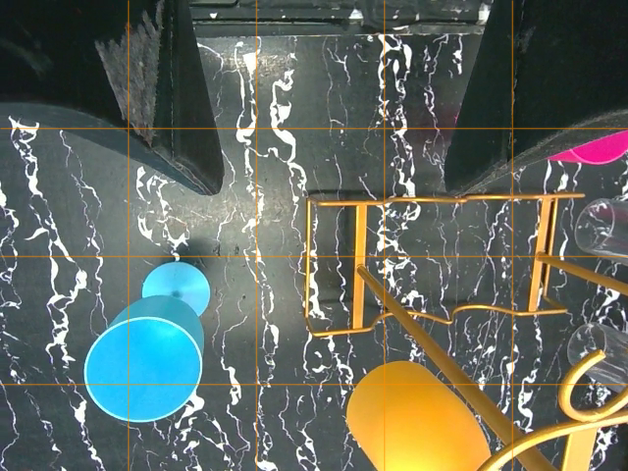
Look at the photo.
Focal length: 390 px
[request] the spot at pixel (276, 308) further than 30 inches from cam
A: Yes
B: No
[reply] B
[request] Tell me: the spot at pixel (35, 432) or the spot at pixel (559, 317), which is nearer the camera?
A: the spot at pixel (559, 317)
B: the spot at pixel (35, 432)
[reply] B
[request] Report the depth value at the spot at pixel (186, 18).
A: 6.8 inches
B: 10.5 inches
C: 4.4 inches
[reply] C
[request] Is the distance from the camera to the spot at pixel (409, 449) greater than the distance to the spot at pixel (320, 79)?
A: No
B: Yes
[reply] A
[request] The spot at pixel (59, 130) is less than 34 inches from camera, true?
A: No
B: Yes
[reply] B
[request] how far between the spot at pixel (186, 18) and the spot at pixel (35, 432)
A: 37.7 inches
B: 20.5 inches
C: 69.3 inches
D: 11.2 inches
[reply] B
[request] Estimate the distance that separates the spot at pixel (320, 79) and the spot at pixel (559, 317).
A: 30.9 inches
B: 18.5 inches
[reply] B
